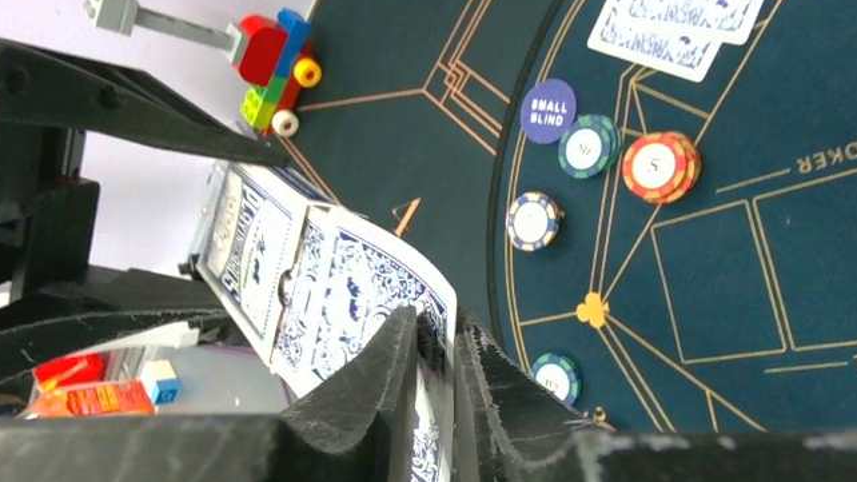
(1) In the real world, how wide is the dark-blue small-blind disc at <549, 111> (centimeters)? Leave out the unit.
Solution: 4.5
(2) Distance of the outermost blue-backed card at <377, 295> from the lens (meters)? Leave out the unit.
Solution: 0.169
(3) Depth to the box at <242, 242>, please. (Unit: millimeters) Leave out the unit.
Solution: 241
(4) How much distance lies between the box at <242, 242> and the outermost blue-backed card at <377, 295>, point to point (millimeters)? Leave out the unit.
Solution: 97
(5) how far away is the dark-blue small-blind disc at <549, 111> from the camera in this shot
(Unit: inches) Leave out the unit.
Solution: 16.9
